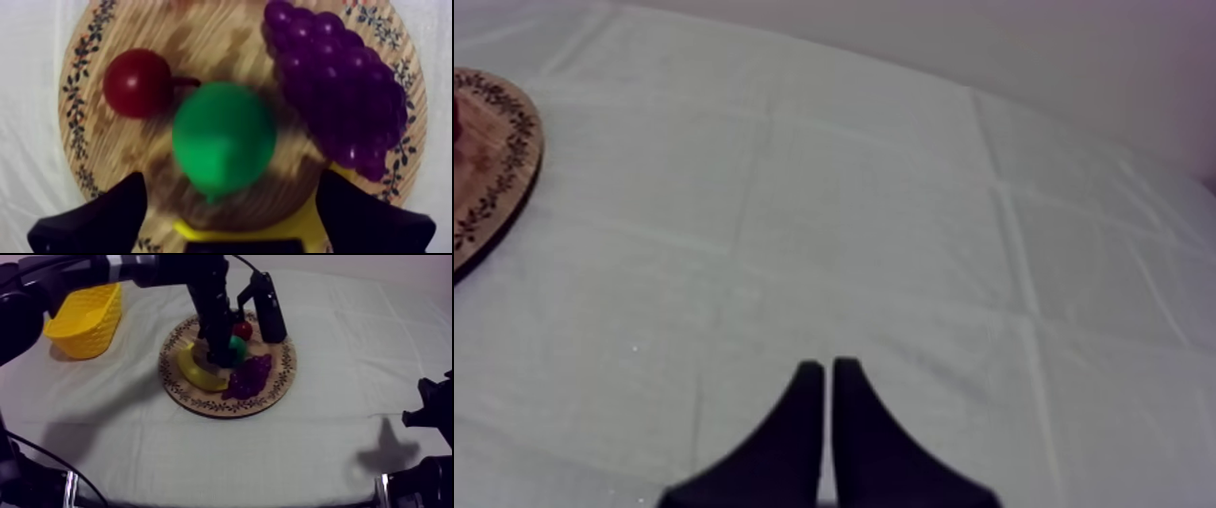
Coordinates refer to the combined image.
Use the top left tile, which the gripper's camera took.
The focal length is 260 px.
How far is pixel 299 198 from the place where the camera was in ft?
0.670

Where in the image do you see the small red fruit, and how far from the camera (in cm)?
(138, 81), 15.8 cm

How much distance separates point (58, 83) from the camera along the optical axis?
227 millimetres

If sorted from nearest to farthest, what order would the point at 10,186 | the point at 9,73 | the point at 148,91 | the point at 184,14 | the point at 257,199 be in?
the point at 148,91 → the point at 184,14 → the point at 257,199 → the point at 9,73 → the point at 10,186

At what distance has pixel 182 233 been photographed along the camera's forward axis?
21.8 cm

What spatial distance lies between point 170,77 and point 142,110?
0.032 metres

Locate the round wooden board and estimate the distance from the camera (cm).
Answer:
(87, 134), 22.3 cm

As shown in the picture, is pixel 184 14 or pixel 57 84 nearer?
pixel 184 14

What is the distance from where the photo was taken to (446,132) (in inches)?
6.53

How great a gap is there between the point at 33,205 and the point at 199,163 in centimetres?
30.5

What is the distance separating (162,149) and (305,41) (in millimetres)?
145

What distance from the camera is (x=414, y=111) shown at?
160mm

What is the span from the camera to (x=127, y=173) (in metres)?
0.228

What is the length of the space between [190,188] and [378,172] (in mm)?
154

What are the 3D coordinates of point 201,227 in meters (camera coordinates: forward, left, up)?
(0.228, 0.023, -0.092)

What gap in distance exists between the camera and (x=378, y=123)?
0.130m

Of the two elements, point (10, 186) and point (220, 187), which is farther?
point (10, 186)

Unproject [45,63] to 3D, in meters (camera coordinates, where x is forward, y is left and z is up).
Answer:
(0.225, 0.194, 0.070)

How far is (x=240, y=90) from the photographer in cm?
14.9

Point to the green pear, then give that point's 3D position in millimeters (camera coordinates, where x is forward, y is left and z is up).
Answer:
(224, 140), at (137, 1, -6)

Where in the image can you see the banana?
(269, 228)
